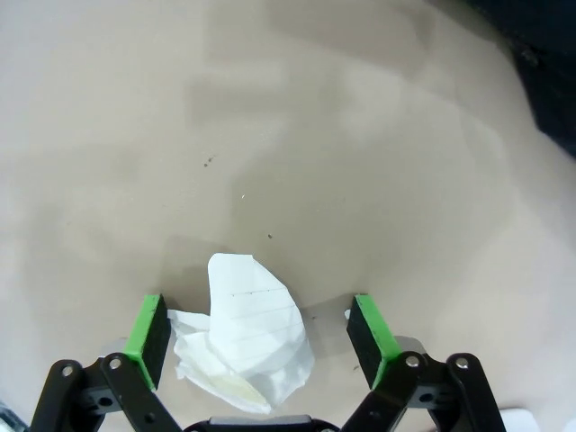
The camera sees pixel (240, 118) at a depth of 11 centimeters.
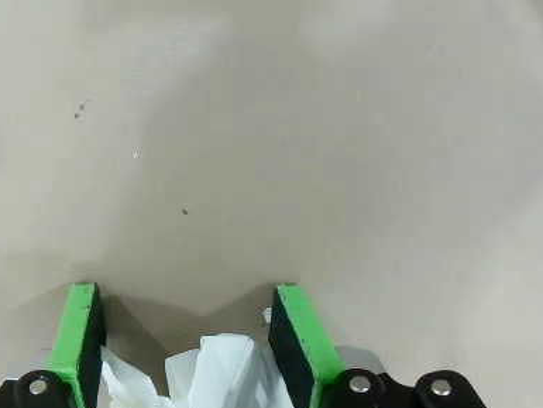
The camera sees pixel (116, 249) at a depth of 14 centimeters.
